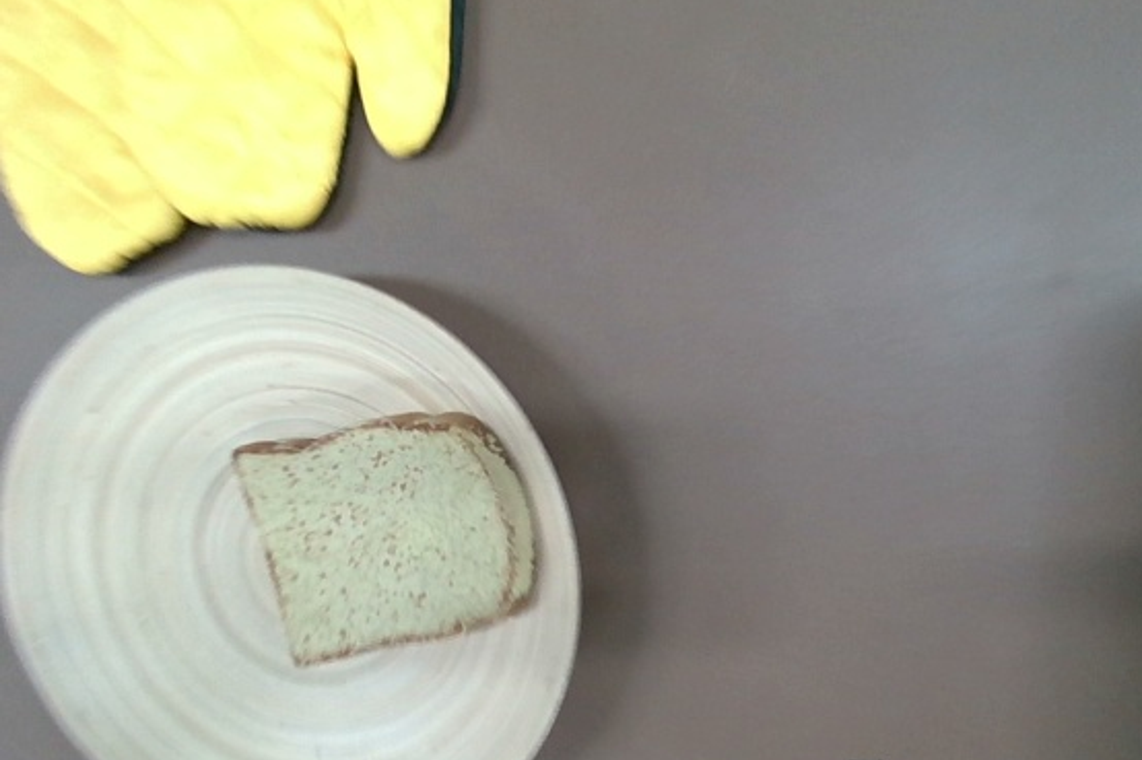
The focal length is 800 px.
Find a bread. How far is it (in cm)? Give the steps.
Pixel: (396, 528)
Endpoints: (368, 422), (413, 640)
Span in the image = sqrt((413 - 368)^2 + (640 - 422)^2) = 223 px
Actual span: about 10.9 cm
Depth = focal length * actual span / span in the image = 800 * 10.9 / 223 = 39.1 cm
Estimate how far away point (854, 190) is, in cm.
37.2
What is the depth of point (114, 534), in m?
0.414
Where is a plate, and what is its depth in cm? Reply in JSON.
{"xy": [139, 594], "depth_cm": 42.1}
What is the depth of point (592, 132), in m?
0.380
